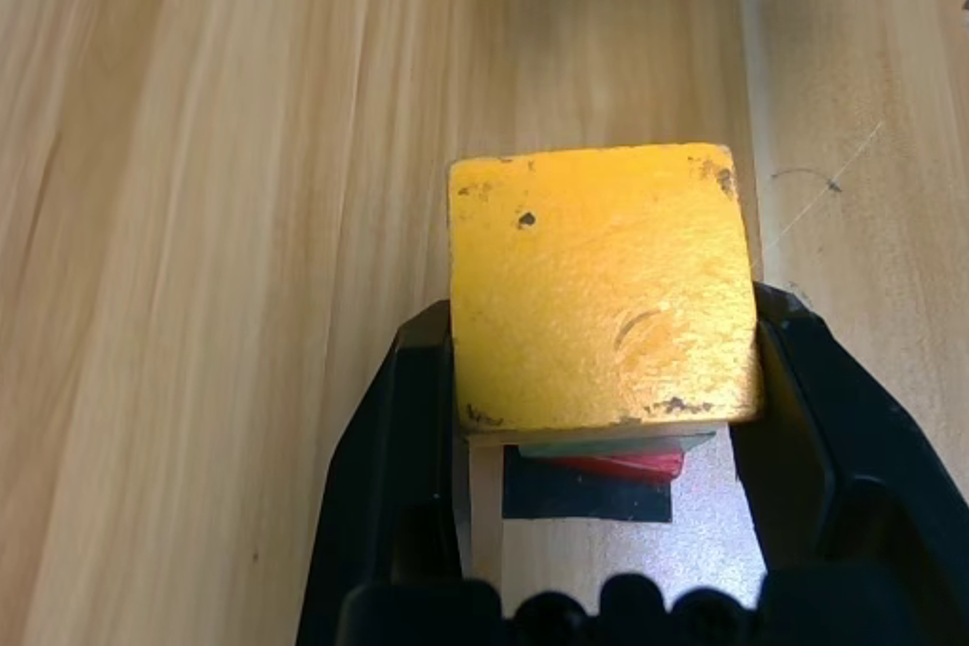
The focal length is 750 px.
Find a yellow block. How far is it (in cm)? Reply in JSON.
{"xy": [607, 308], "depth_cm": 10.4}
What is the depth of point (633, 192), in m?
0.11
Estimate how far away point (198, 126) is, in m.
0.27
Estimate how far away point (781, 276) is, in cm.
24.2
